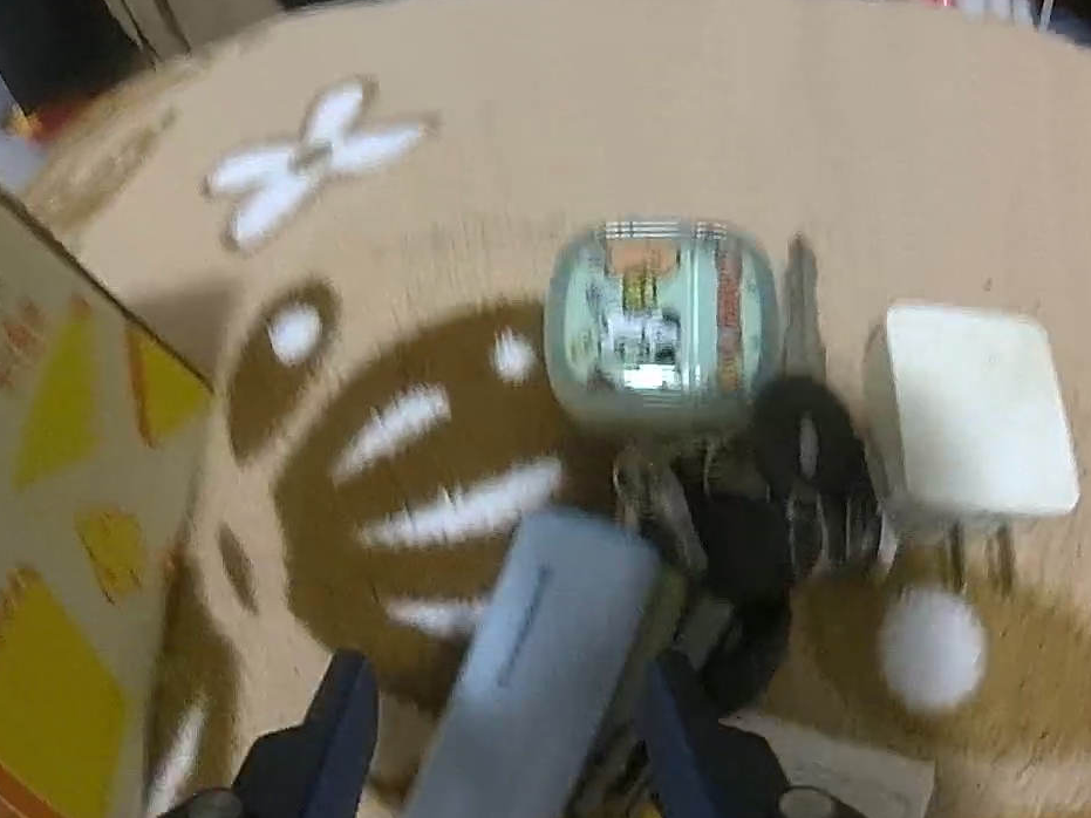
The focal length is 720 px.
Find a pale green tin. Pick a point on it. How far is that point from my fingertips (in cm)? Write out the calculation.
Where the fingertips would meet: at (517, 685), depth ~ 12.9 cm
Pale green tin: at (666, 328), depth ~ 16.1 cm
Forward = object depth - fingertip depth = 16.1 - 12.9 = 3.2 cm
Right of the fingertips ~ 3.4 cm
Down from the fingertips ~ -7.3 cm
Total distance = sqrt(forward**2 + right**2 + down**2) = sqrt(3.2**2 + 3.4**2 + (-7.3)**2) = 8.7 cm
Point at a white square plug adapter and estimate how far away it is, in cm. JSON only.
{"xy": [976, 410], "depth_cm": 13.5}
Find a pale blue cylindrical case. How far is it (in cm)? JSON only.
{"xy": [513, 738], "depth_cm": 12.5}
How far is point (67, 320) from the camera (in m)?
0.155
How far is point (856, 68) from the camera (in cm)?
21.2
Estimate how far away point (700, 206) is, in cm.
20.0
